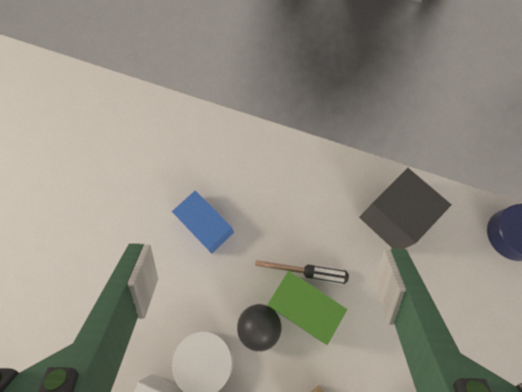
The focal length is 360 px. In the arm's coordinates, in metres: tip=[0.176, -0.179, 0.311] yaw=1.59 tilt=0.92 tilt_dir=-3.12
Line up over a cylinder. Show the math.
Cylinder: at (506, 232)
Going straight down, the gripper lands at: (267, 296)
Gap right in the picture ≈ 0.241 m
Gap up in the picture ≈ 0.065 m
Picture right, in the arm's axes = (cos(yaw), sin(yaw)) = (cos(1.59), sin(1.59)) = (-0.019, 1.000)
Picture up, in the arm's axes = (-sin(yaw), cos(yaw)) = (-1.000, -0.019)
Move = gap right × picture right + gap up × picture up = 0.241 × (-0.019, 1.000) + 0.065 × (-1.000, -0.019) = (-0.070, 0.240) m
Goal = tip + move = (0.176, -0.179) + (-0.070, 0.240) = (0.106, 0.061) m
Length of the move = √((-0.070)² + 0.240²) = 0.250 m
Lined up to begin with (within 0.02 m)? 0.250 ≥ 0.02, so no
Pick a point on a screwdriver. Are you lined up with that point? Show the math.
Screwdriver: at (311, 272)
Going straight down, the gripper lands at: (267, 296)
Gap right in the picture ≈ 0.044 m
Gap up in the picture ≈ 0.023 m
Picture right, in the arm's axes = (cos(yaw), sin(yaw)) = (cos(1.59), sin(1.59)) = (-0.019, 1.000)
Picture up, in the arm's axes = (-sin(yaw), cos(yaw)) = (-1.000, -0.019)
Move = gap right × picture right + gap up × picture up = 0.044 × (-0.019, 1.000) + 0.023 × (-1.000, -0.019) = (-0.024, 0.044) m
Goal = tip + move = (0.176, -0.179) + (-0.024, 0.044) = (0.152, -0.135) m
Length of the move = √((-0.024)² + 0.044²) = 0.050 m
Lined up (within 0.02 m)? 0.050 ≥ 0.02, so no
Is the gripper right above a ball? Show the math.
Ball: at (258, 327)
Going straight down, the gripper lands at: (267, 296)
Gap right in the picture ≈ -0.008 m
Gap up in the picture ≈ -0.029 m
Picture right, in the arm's axes = (cos(yaw), sin(yaw)) = (cos(1.59), sin(1.59)) = (-0.019, 1.000)
Picture up, in the arm's axes = (-sin(yaw), cos(yaw)) = (-1.000, -0.019)
Move = gap right × picture right + gap up × picture up = -0.008 × (-0.019, 1.000) + (-0.029) × (-1.000, -0.019) = (0.029, -0.007) m
Goal = tip + move = (0.176, -0.179) + (0.029, -0.007) = (0.205, -0.186) m
Length of the move = √(0.029² + (-0.007)²) = 0.030 m
Lined up (within 0.02 m)? 0.030 ≥ 0.02, so no
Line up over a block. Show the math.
Block: at (307, 307)
Going straight down, the gripper lands at: (267, 296)
Gap right in the picture ≈ 0.036 m
Gap up in the picture ≈ -0.011 m
Picture right, in the arm's axes = (cos(yaw), sin(yaw)) = (cos(1.59), sin(1.59)) = (-0.019, 1.000)
Picture up, in the arm's axes = (-sin(yaw), cos(yaw)) = (-1.000, -0.019)
Move = gap right × picture right + gap up × picture up = 0.036 × (-0.019, 1.000) + (-0.011) × (-1.000, -0.019) = (0.010, 0.036) m
Goal = tip + move = (0.176, -0.179) + (0.010, 0.036) = (0.186, -0.143) m
Length of the move = √(0.010² + 0.036²) = 0.037 m
Lined up to begin with (within 0.02 m)? 0.037 ≥ 0.02, so no
